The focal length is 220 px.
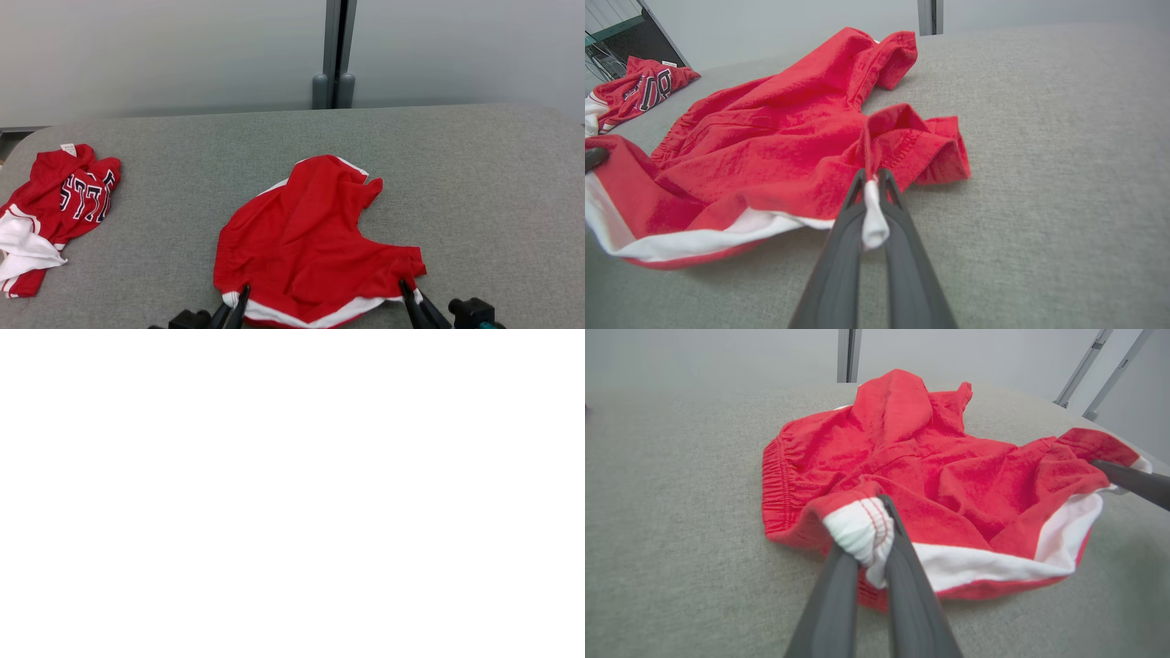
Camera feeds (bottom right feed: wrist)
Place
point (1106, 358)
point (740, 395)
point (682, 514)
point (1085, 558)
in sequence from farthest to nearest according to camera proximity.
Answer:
point (1106, 358) > point (740, 395) > point (1085, 558) > point (682, 514)

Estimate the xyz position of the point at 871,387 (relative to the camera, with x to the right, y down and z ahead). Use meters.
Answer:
(-0.006, -0.120, 0.265)

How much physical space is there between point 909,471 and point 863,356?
62.0 cm

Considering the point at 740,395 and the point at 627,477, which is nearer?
the point at 627,477

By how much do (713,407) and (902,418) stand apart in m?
0.197

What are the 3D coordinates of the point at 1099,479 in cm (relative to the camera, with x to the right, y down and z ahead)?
(17.3, -0.7, 16.8)

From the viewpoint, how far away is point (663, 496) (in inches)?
5.64

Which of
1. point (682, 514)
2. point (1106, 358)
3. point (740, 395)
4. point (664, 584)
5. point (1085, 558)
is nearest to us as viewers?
point (664, 584)

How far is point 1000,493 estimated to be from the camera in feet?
0.640

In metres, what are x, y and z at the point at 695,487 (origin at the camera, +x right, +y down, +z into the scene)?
(-0.127, 0.000, 0.152)

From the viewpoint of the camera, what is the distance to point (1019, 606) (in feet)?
0.465

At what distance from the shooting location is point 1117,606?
15.0 cm

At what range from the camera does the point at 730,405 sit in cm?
23.3

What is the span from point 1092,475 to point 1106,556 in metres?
0.072

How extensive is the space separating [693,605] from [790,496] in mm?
77

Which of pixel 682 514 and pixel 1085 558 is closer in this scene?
pixel 682 514

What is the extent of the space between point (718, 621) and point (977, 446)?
24.0 cm

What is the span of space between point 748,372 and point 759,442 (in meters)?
0.520

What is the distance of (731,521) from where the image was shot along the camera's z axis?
0.141 meters

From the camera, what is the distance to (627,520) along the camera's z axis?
0.129 meters

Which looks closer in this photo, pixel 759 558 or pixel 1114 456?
pixel 759 558

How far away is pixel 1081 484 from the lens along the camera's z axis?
0.163 meters

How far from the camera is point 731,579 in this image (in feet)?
0.393
